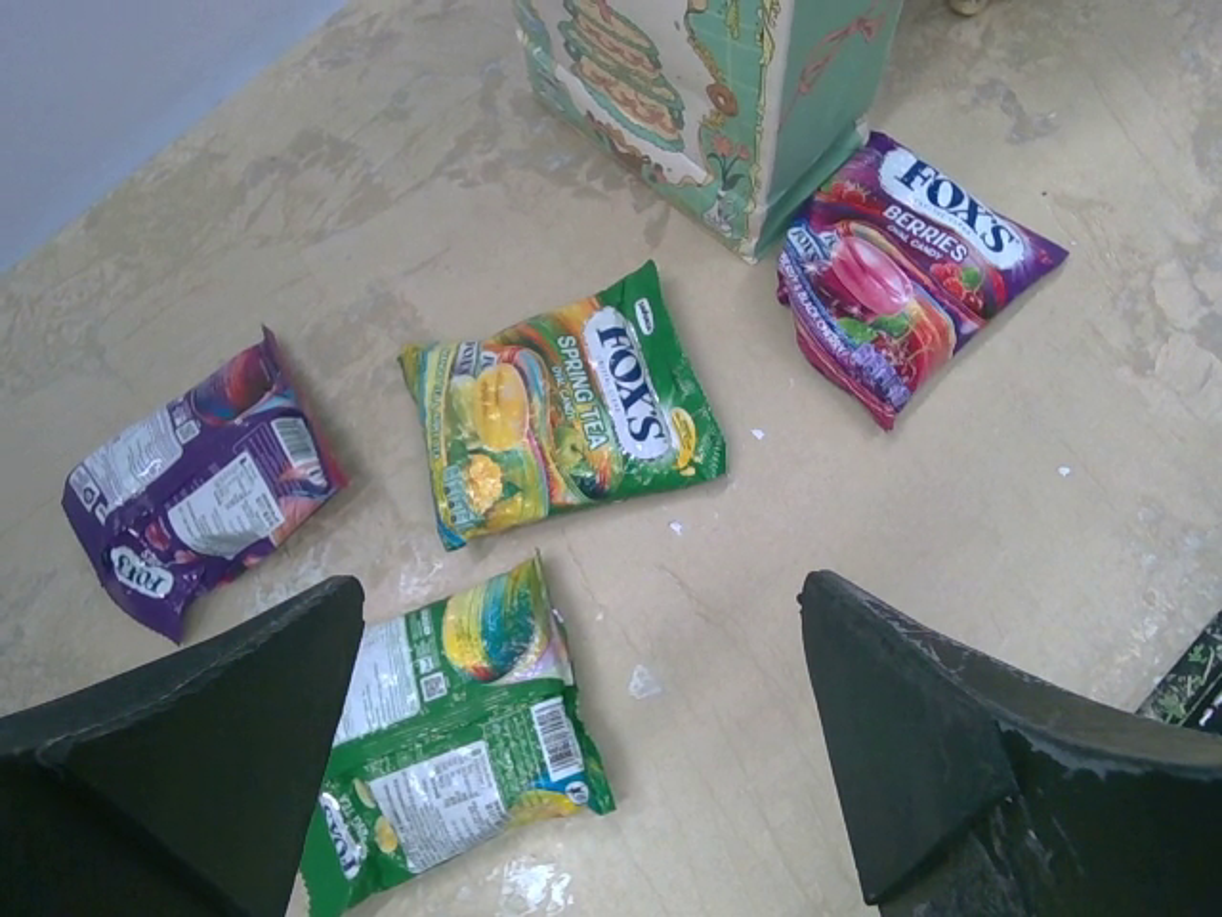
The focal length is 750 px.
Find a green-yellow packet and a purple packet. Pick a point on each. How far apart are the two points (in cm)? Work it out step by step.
Green-yellow packet: pixel (564, 402), depth ≈ 41.0 cm
Purple packet: pixel (191, 478), depth ≈ 42.2 cm
Offset in the image plane ≈ 21.9 cm
Depth offset = 42.2 − 41.0 = 1.2 cm
Total distance = √(offset in the image plane² + depth offset²) = √(21.9² + 1.2²) = 21.9 cm
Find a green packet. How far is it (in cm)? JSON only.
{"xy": [459, 755], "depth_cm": 35.5}
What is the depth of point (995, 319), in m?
0.429
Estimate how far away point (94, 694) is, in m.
0.087
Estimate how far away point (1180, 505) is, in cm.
38.6
